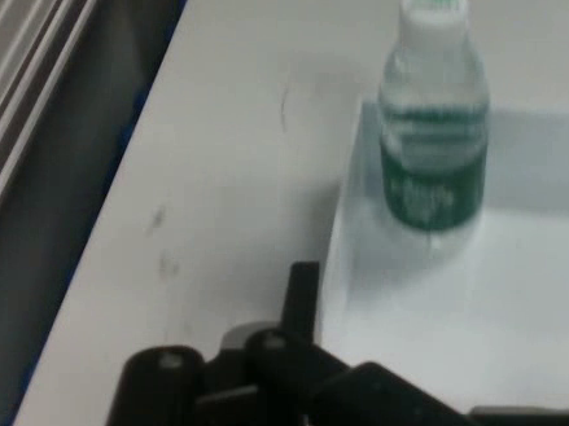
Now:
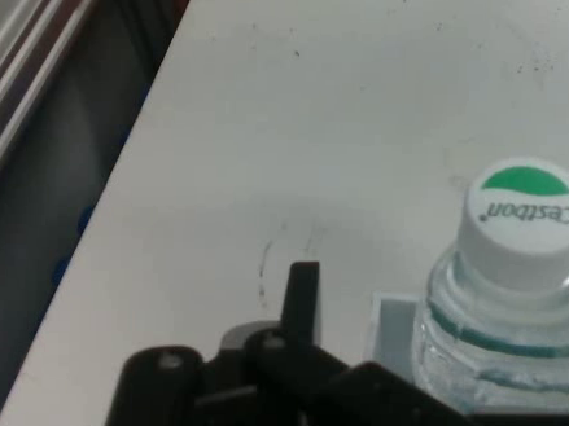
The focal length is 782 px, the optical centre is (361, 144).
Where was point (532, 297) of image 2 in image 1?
[435, 59]
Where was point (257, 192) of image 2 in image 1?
[277, 53]
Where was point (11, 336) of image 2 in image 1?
[82, 195]
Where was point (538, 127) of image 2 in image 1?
[490, 3]
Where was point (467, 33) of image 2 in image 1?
out of view
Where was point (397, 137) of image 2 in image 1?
[382, 13]
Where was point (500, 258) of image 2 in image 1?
[414, 32]
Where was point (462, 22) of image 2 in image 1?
out of view
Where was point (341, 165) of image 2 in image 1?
[340, 33]
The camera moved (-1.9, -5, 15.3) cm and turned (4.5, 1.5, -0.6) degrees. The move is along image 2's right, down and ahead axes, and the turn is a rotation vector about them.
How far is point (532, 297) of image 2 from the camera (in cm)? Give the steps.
Same point in image 1: (435, 59)
Lens distortion: small
Corrected for the turn = (435, 59) rotated by (-4.5, -1.5, 0.6) degrees = (415, 122)
Shift in y = 122 - 297 = -175 px
Pixels from centre = 122 - 144 = -22 px
Depth = (focal length × move down - pixels from centre × move ahead) / shift = (782 × (-5) - (-22) × 15.3) / (-175) = (-3910 - (-336.6)) / (-175) = -3573.4 / (-175) = 20.4 cm
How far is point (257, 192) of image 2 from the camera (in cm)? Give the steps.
Same point in image 1: (277, 53)
Lens distortion: small
Corrected for the turn = (277, 53) rotated by (-4.5, -1.5, 0.6) degrees = (257, 114)
Shift in y = 114 - 192 = -78 px
Pixels from centre = 114 - 144 = -30 px
Depth = (focal length × move down - pixels from centre × move ahead) / shift = (782 × (-5) - (-30) × 15.3) / (-78) = (-3910 - (-459)) / (-78) = -3451 / (-78) = 44.2 cm
